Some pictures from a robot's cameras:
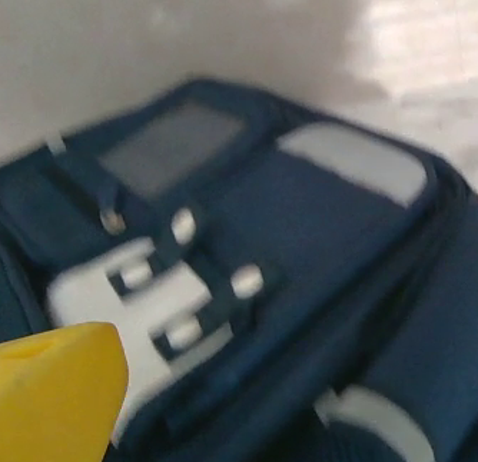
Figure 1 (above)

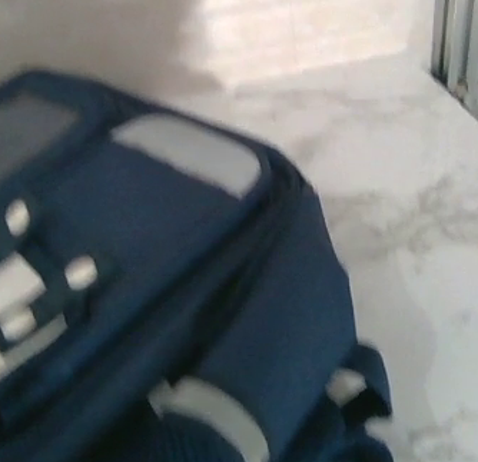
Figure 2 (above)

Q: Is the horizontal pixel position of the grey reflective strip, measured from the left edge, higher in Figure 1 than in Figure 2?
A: yes
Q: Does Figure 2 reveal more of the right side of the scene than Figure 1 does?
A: yes
